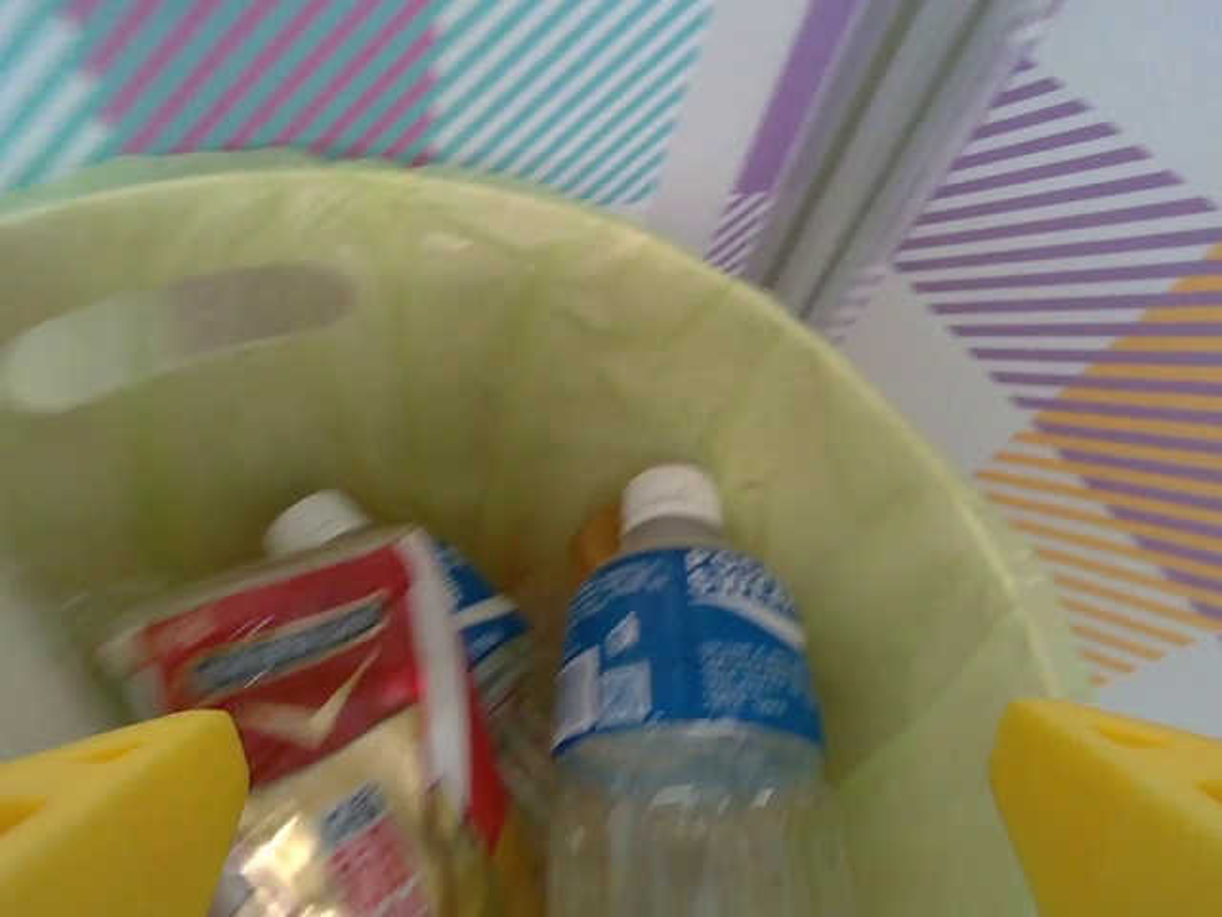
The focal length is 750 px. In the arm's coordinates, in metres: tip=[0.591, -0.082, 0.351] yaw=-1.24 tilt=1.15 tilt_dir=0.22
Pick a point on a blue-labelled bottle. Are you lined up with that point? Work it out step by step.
Blue-labelled bottle: at (686, 660)
Where the gripper would land if lowered straight down: (510, 885)
Offset right in the picture ≈ 0.034 m
Offset up in the picture ≈ 0.042 m
Picture right, in the arm's axes = (cos(yaw), sin(yaw)) = (cos(-1.24), sin(-1.24)) = (0.325, -0.946)
Picture up, in the arm's axes = (-sin(yaw), cos(yaw)) = (0.946, 0.325)
Move = offset right × picture right + offset up × picture up = 0.034 × (0.325, -0.946) + 0.042 × (0.946, 0.325) = (0.051, -0.019) m
New position = tip + move = (0.591, -0.082) + (0.051, -0.019) = (0.642, -0.101) m
Distance to move = √(0.051² + (-0.019)²) = 0.054 m
Lined up (within 0.02 m)? 0.054 ≥ 0.02, so no
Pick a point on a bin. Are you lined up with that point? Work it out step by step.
Bin: at (898, 556)
Where the gripper would land if lowered straight down: (510, 885)
Offset right in the picture ≈ 0.085 m
Offset up in the picture ≈ 0.067 m
Picture right, in the arm's axes = (cos(yaw), sin(yaw)) = (cos(-1.24), sin(-1.24)) = (0.325, -0.946)
Picture up, in the arm's axes = (-sin(yaw), cos(yaw)) = (0.946, 0.325)
Move = offset right × picture right + offset up × picture up = 0.085 × (0.325, -0.946) + 0.067 × (0.946, 0.325) = (0.091, -0.059) m
New position = tip + move = (0.591, -0.082) + (0.091, -0.059) = (0.682, -0.141) m
Distance to move = √(0.091² + (-0.059)²) = 0.108 m
Lined up (within 0.02 m)? 0.108 ≥ 0.02, so no
